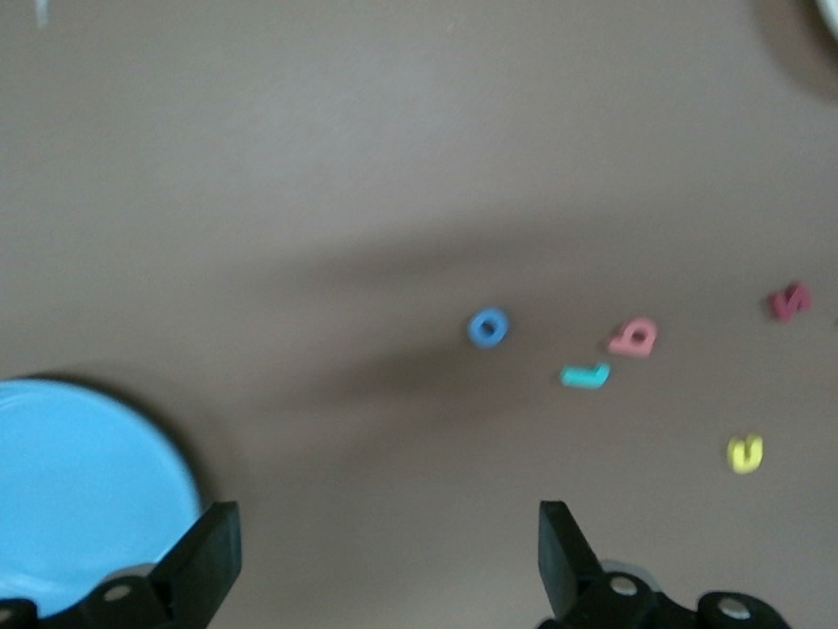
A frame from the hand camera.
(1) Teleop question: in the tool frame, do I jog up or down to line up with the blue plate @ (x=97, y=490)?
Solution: Down.
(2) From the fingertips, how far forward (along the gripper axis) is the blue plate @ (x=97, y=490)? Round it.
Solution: Approx. 0.18 m.
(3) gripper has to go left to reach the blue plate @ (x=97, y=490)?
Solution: Yes.
